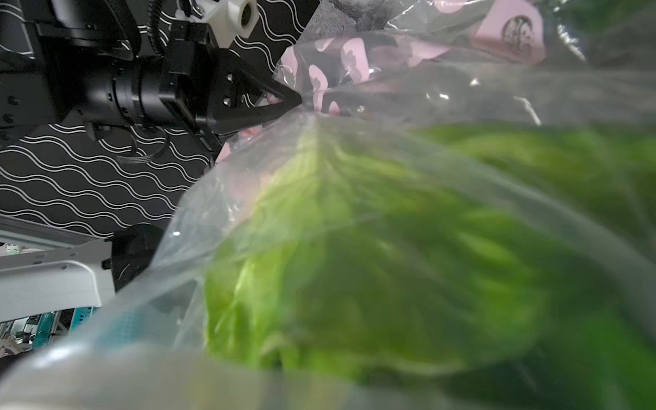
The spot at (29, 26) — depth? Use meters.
approx. 0.190 meters
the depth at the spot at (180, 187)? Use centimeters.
approx. 60.3 centimeters
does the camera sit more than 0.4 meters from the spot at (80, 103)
no
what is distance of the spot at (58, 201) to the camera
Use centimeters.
approx. 50.3 centimeters
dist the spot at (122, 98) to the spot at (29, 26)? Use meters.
approx. 0.070 meters
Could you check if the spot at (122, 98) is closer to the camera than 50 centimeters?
yes
